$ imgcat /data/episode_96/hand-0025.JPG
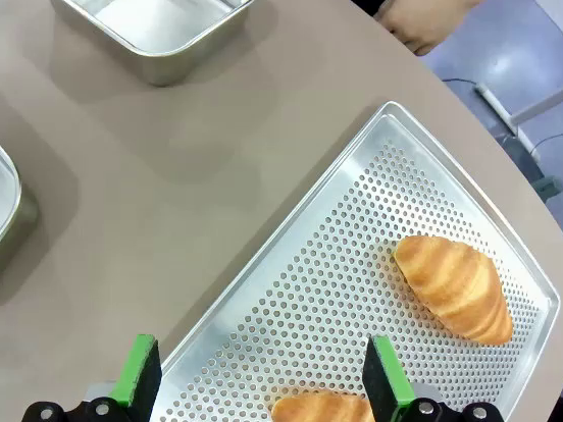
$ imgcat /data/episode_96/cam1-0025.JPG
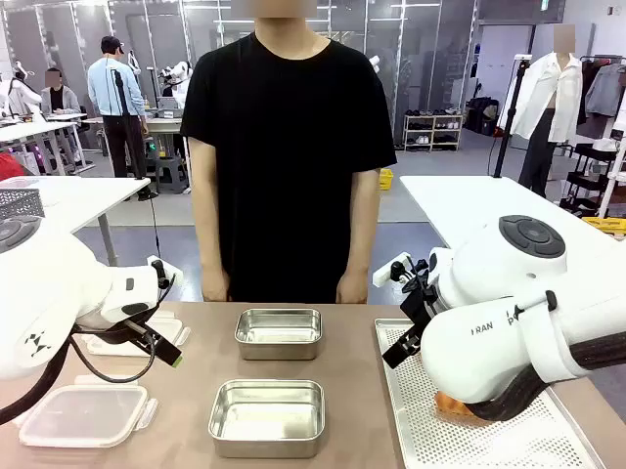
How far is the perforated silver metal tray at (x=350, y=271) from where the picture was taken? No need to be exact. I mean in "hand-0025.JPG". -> 28 cm
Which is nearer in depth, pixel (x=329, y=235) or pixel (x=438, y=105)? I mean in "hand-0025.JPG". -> pixel (x=329, y=235)
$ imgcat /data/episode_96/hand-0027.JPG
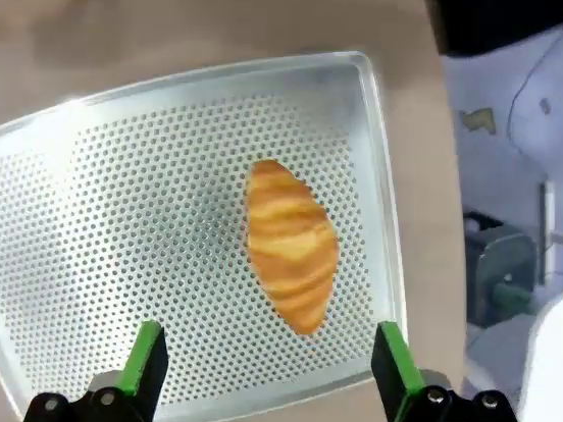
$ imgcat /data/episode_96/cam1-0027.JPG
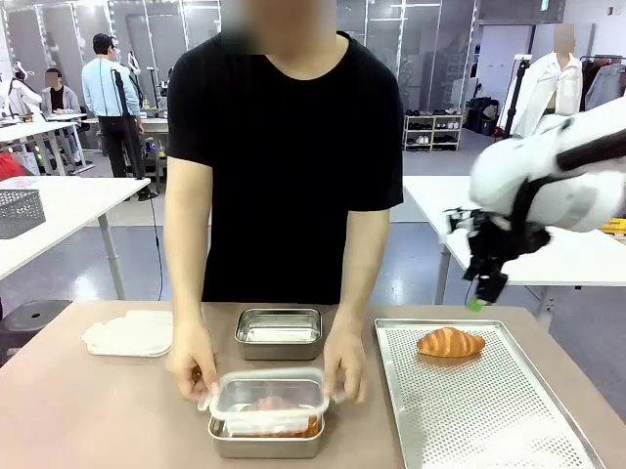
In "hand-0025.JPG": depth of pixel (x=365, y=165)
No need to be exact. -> 30 cm
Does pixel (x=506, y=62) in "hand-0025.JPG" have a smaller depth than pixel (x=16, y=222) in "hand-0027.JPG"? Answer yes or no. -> no
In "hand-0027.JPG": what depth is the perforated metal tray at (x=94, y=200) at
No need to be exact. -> 28 cm
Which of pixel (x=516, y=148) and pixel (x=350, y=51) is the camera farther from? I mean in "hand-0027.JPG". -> pixel (x=516, y=148)
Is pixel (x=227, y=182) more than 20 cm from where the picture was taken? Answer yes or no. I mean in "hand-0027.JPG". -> yes
